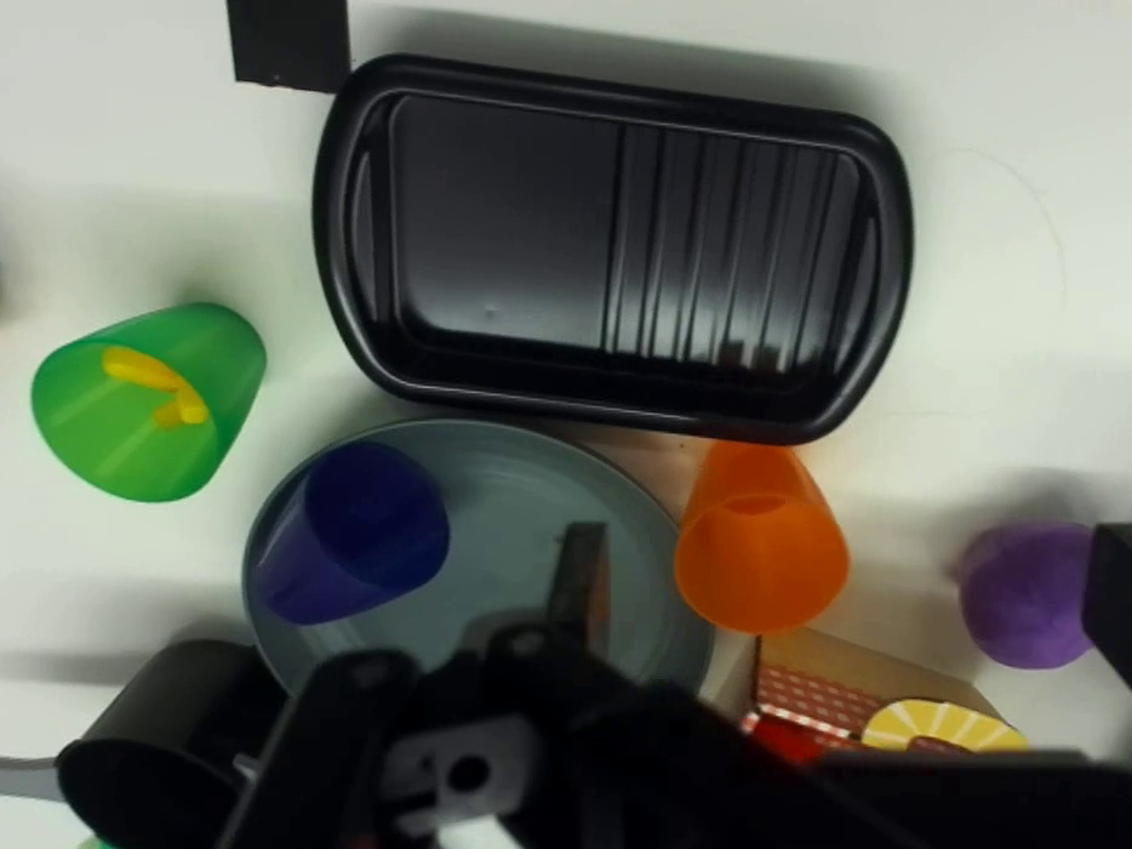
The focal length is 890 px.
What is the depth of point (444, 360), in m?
0.432
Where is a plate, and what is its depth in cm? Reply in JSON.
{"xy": [510, 496], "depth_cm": 47.4}
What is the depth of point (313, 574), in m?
0.407
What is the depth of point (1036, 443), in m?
0.451
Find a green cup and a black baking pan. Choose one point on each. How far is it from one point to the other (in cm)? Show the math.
Green cup: pixel (147, 400), depth ≈ 42.2 cm
Black baking pan: pixel (610, 244), depth ≈ 40.7 cm
Difference across the image ≈ 23.2 cm
Depth difference = 42.2 - 40.7 = 1.5 cm
Total distance = √(difference across the image² + depth difference²) = √(23.2² + 1.5²) = 23.2 cm
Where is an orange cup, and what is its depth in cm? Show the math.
Location: (759, 547)
Opposite edges: (749, 633), (781, 448)
Size in pixels = √((781 - 749)² + (633 - 448)²) = 188 px
Actual size ≈ 9.0 cm
Distance from the camera = focal length × actual size / size in pixels = 890 × 9.0 / 188 = 42.6 cm
